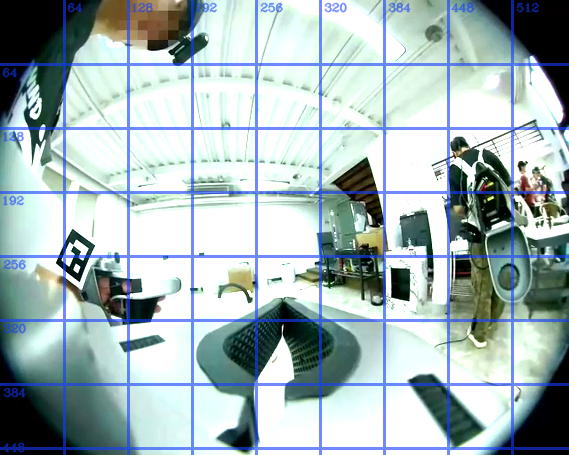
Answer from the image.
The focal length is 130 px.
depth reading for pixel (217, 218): 366 cm
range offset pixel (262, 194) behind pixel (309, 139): 198 cm
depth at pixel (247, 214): 398 cm
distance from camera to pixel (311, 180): 376 cm
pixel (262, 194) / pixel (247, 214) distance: 81 cm
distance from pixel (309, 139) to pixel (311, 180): 163 cm
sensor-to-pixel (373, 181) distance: 296 cm
